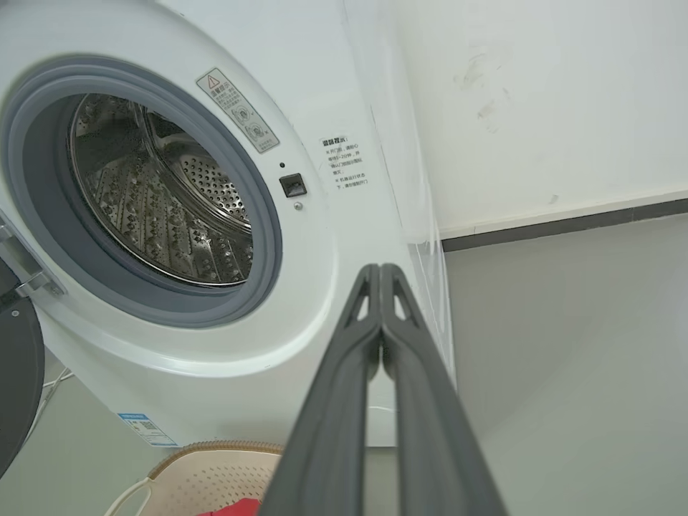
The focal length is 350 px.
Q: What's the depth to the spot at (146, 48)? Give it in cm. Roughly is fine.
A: Around 32 centimetres.
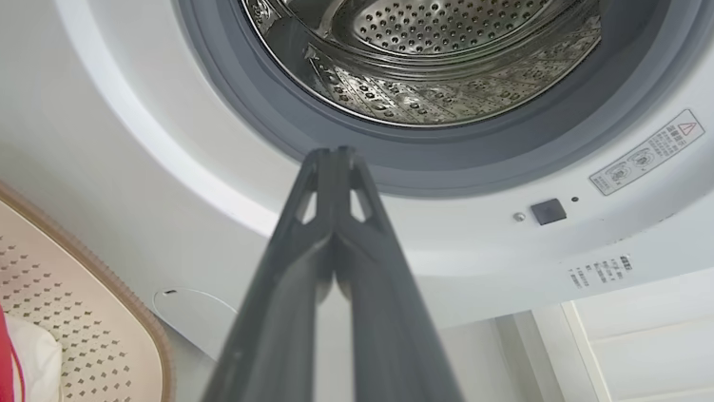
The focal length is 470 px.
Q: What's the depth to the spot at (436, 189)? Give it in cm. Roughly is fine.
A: Around 39 centimetres.
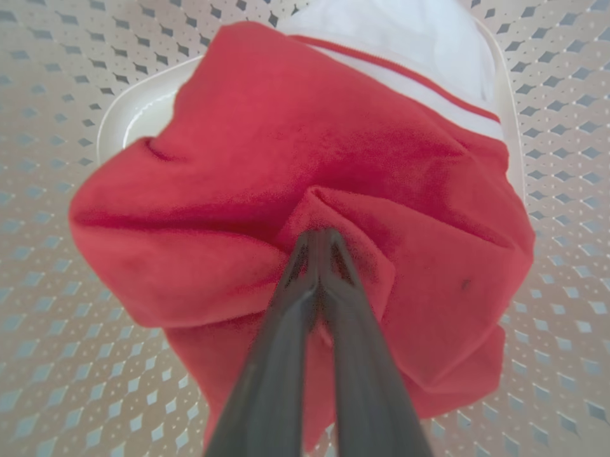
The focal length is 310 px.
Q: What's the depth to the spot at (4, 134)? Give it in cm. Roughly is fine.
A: Around 13 centimetres.
